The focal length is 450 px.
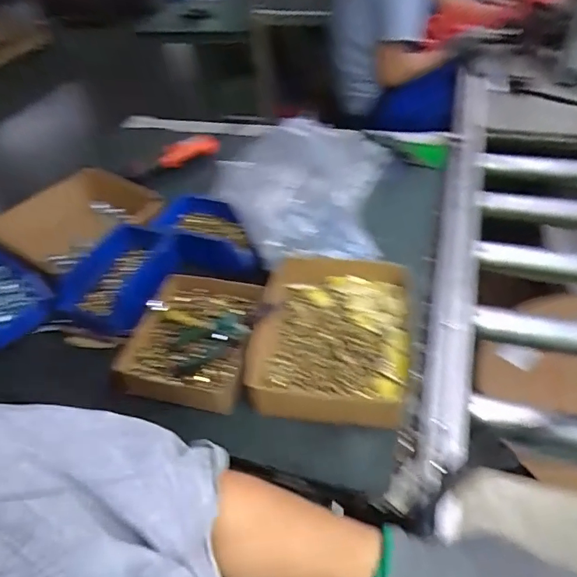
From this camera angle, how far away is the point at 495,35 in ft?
4.127

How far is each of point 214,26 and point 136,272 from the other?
6.399 ft

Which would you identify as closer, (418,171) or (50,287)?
(50,287)

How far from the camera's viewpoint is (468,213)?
0.775m

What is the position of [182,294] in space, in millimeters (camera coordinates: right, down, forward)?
(-147, 8, 618)

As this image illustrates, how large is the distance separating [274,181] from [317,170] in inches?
2.44

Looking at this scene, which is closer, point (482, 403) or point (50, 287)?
point (482, 403)

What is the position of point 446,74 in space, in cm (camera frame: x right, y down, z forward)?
(45.9, -62.0, 130.2)

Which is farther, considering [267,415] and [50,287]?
[50,287]

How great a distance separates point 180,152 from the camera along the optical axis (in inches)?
36.16

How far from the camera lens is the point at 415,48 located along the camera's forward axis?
1.182 m

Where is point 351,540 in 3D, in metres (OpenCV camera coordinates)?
(0.047, 0.190, 0.338)

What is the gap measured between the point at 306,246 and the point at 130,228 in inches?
11.03

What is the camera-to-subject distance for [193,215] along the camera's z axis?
0.713 meters

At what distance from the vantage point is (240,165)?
589mm

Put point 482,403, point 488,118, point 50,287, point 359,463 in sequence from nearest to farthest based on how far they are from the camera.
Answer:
point 359,463 → point 482,403 → point 50,287 → point 488,118

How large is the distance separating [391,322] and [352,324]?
4.8cm

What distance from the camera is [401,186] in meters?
0.847

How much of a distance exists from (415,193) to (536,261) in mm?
245

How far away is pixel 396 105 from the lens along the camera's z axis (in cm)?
137.6

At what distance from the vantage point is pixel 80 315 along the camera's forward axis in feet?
2.053

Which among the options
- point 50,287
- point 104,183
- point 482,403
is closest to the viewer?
point 482,403

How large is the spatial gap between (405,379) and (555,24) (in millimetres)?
1220
